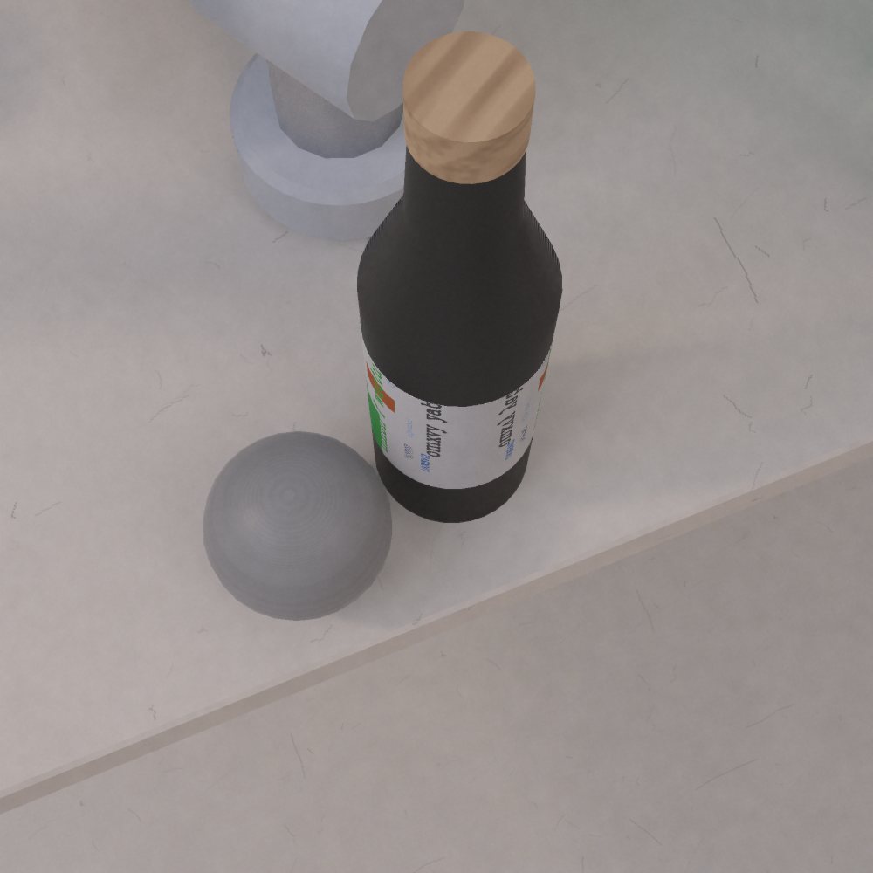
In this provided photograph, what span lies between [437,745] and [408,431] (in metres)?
0.850

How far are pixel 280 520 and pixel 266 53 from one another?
0.164 metres

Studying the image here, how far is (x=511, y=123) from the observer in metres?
0.293

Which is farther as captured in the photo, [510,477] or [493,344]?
[510,477]

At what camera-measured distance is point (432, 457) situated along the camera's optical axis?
43.7cm

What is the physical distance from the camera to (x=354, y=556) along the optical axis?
44.0 centimetres

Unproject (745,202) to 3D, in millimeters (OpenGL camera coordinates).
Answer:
(130, 98, -553)

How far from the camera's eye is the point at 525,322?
1.199ft

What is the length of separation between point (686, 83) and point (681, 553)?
2.554 ft

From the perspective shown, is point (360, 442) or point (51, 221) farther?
point (51, 221)

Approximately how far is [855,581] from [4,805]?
985mm

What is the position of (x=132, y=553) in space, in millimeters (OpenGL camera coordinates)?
(-115, -44, -495)

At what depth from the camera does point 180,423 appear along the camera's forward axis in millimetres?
514

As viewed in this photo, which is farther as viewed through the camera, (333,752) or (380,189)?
(333,752)

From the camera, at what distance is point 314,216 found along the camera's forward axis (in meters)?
0.525

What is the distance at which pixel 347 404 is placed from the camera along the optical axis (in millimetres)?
518

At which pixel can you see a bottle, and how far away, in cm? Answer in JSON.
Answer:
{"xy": [459, 287], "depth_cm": 34.7}

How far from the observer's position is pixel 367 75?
445 millimetres
